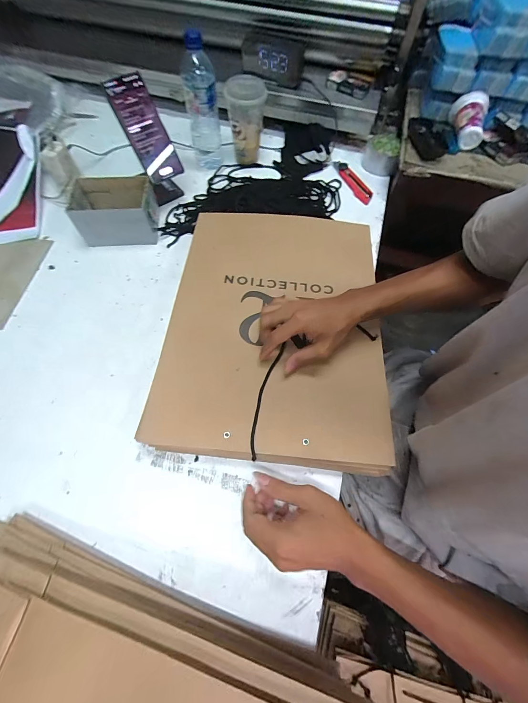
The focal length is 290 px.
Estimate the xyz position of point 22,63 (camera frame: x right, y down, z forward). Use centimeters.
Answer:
(-68.9, -82.3, 81.3)

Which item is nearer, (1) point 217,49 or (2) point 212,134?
(2) point 212,134

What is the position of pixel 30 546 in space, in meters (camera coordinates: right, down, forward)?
(-0.272, 0.227, 0.337)

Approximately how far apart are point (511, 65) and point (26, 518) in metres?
1.13

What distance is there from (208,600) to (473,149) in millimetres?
927

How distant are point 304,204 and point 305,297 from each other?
29.5 cm

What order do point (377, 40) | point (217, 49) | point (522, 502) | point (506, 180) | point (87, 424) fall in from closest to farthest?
point (522, 502) < point (87, 424) < point (506, 180) < point (377, 40) < point (217, 49)

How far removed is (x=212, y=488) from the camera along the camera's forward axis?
397mm

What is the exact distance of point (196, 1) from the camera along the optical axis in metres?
0.70

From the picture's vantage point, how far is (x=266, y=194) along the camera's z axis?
0.64 metres

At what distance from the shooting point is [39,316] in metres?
0.51

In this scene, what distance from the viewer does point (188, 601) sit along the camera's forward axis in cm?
33.8

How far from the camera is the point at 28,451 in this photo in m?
0.41

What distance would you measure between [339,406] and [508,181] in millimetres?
601

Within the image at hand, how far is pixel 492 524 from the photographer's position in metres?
0.23

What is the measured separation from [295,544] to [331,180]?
0.74m

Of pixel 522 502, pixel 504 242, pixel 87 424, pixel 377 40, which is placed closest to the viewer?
pixel 522 502

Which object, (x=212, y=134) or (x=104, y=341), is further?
(x=212, y=134)

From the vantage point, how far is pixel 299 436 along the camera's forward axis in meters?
0.39

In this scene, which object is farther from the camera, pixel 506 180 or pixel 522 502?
pixel 506 180

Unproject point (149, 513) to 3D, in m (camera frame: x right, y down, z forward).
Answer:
(-0.153, 0.214, 0.384)

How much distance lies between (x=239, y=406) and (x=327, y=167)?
0.65 metres

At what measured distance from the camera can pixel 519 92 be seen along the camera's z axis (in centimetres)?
59.6
